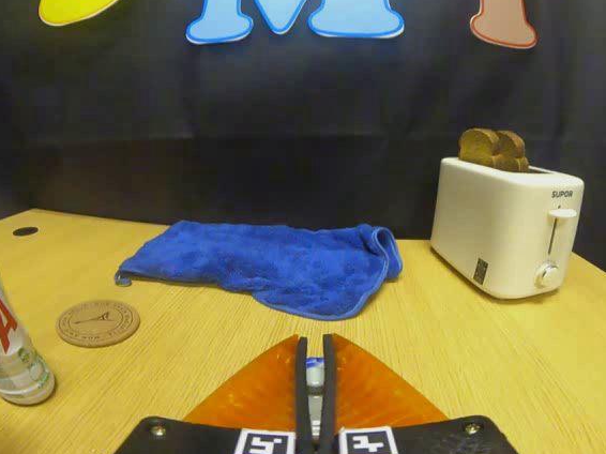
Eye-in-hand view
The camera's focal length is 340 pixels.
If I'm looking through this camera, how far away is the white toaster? 31.7 cm
